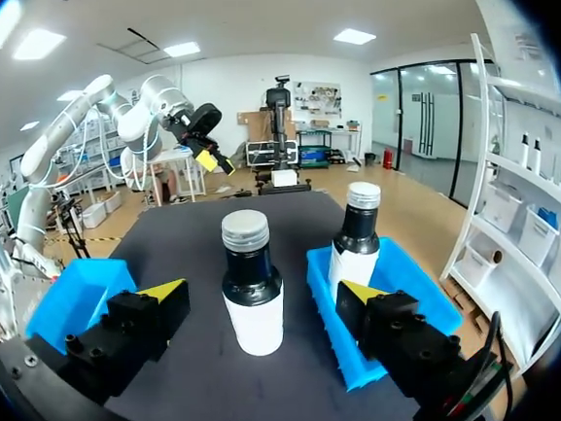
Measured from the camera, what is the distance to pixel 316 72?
369.0 cm

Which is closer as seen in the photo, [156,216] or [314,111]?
[156,216]

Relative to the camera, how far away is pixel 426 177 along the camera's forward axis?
3.08 m

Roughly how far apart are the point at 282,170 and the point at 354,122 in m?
2.82

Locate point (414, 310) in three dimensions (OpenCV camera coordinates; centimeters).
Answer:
(5.5, 4.0, 6.3)

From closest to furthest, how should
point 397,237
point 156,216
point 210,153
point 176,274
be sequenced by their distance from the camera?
point 176,274
point 210,153
point 156,216
point 397,237

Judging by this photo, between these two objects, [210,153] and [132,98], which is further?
[132,98]

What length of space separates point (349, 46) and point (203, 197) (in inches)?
152.88

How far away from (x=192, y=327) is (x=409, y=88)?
14.770ft

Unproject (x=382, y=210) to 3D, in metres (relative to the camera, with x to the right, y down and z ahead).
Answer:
(1.231, -0.001, 2.268)

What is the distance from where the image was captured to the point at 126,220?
2182mm

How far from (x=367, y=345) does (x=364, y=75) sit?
5.33 m

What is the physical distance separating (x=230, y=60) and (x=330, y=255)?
4.49 m

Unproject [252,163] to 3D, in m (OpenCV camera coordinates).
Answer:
(-0.495, -0.827, 3.557)

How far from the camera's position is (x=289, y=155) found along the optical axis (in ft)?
11.63

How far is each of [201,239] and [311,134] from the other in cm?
408.0

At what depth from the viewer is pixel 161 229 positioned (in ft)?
1.74

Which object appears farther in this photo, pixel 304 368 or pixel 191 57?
pixel 191 57

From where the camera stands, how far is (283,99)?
223.1 centimetres

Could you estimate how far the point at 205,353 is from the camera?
22.3 cm

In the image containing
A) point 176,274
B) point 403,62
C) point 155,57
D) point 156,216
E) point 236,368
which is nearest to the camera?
point 236,368

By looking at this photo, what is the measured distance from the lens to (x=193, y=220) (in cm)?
58.3

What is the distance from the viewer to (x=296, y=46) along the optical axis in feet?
10.05
